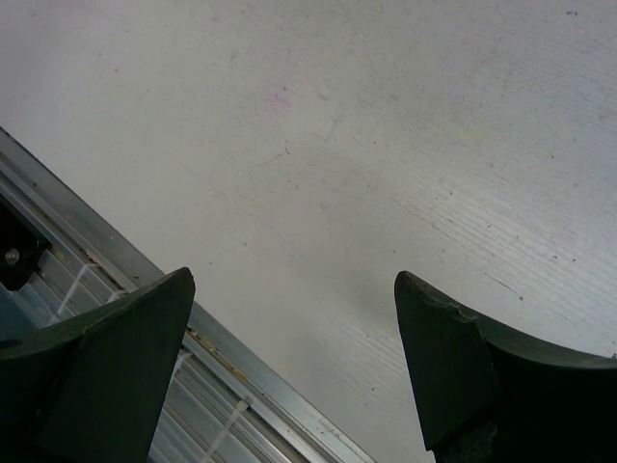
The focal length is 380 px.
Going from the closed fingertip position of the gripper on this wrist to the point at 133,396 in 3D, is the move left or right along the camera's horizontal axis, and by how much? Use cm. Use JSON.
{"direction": "left", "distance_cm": 4.0}

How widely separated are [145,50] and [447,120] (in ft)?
1.031

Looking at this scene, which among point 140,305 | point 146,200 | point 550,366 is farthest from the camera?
point 146,200

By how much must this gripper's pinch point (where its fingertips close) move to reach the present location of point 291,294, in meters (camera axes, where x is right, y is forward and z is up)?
(-0.008, 0.159, -0.030)

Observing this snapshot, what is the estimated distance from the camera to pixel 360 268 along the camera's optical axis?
29.1cm

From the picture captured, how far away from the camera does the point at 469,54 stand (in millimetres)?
279

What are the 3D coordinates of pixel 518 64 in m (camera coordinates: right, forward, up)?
(0.150, 0.267, 0.124)

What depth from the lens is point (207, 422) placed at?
0.325 meters

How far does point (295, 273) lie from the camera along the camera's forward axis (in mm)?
309

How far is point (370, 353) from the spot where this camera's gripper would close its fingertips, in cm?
15.9

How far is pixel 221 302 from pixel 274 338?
5.8 cm

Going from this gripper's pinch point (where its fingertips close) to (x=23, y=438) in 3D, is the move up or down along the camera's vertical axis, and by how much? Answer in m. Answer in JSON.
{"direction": "down", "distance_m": 0.018}

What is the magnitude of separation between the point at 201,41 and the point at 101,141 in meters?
0.149

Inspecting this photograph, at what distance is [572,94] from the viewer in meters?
0.254

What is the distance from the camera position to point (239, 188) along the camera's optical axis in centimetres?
33.5

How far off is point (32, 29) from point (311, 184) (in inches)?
16.69

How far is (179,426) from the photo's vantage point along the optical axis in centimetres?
33.4

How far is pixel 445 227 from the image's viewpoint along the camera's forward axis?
0.895 ft

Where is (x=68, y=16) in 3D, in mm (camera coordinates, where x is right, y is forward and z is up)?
(-280, 435, 257)

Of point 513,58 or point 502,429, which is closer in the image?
point 502,429

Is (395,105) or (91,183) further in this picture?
(91,183)

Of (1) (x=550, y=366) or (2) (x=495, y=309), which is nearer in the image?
(1) (x=550, y=366)

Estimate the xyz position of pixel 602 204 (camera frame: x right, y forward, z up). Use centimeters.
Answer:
(19.0, 24.2, 2.2)

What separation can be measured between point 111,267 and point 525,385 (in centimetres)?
39.4

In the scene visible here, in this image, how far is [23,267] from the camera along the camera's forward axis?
408 mm

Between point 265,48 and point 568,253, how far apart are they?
29.3 cm

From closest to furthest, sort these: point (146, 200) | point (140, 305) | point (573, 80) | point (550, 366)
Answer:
point (550, 366) < point (140, 305) < point (573, 80) < point (146, 200)
